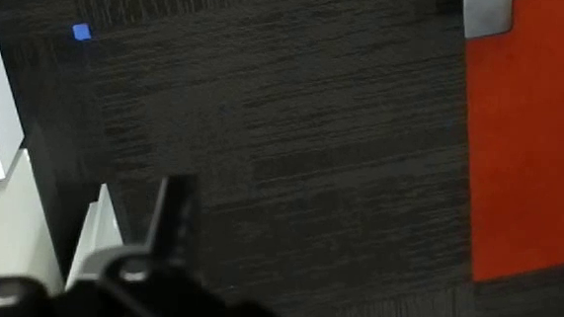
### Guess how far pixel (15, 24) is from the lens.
106.3 centimetres

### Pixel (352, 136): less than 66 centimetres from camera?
no

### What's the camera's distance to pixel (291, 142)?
121.0 centimetres

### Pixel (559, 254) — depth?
137.3 centimetres

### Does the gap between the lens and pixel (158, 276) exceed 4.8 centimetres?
yes

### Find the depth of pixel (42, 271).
104.5 centimetres

